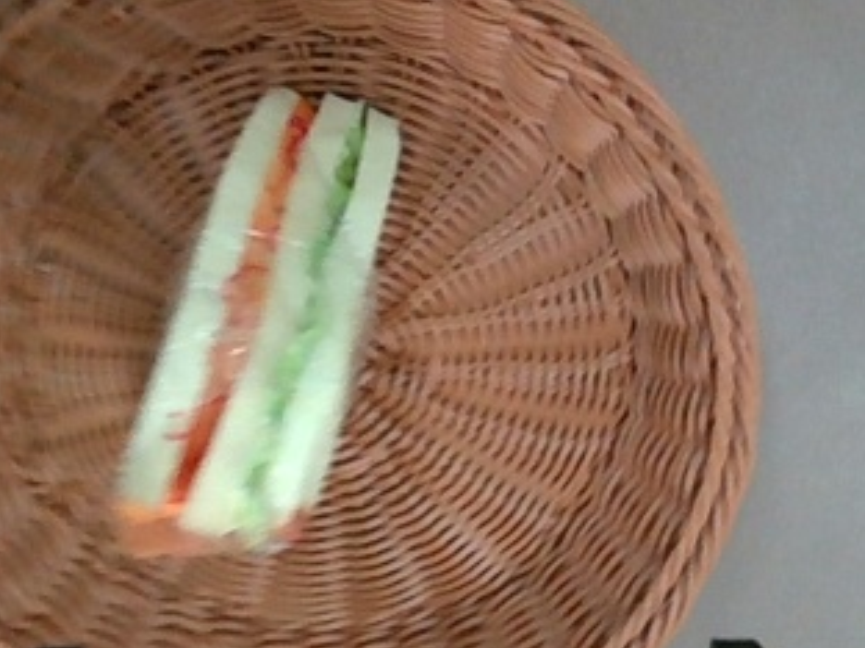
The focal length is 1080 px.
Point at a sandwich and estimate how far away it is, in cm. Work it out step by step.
Position in the image: (250, 378)
Edges: (175, 304), (355, 362)
Apparent size = √((355 - 175)² + (362 - 304)²) = 189 px
Actual size ≈ 5.2 cm
Distance = focal length × actual size / apparent size = 1080 × 5.2 / 189 = 29.7 cm
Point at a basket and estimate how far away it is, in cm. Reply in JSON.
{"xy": [522, 522], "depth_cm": 38.5}
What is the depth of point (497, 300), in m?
0.369
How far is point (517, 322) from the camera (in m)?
0.370
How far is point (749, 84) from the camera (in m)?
0.372
